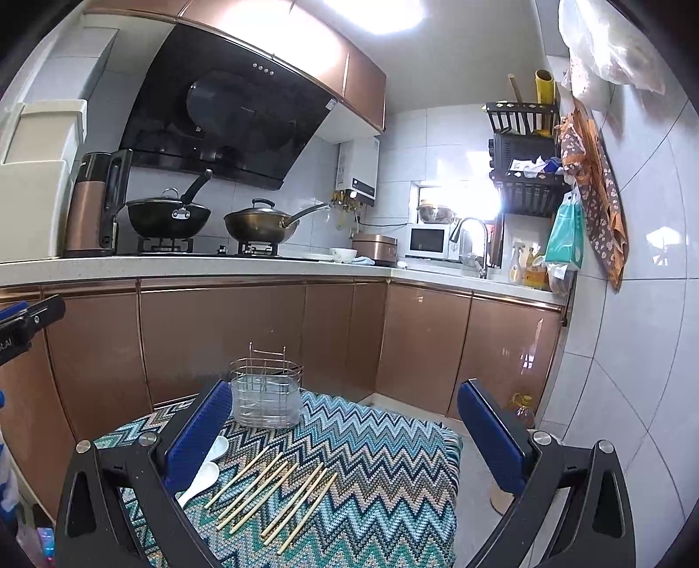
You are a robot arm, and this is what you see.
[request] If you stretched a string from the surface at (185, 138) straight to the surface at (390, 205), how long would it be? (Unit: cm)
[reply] 152.8
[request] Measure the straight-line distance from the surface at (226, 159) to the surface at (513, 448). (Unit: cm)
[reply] 133.4
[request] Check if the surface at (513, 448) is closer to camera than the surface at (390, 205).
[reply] Yes
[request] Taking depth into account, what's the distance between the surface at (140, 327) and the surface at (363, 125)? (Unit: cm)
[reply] 150.2
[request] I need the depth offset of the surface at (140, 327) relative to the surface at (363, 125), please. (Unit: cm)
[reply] -83.2
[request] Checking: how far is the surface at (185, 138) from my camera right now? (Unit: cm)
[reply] 80.1
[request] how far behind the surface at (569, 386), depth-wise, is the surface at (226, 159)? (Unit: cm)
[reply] 28.4
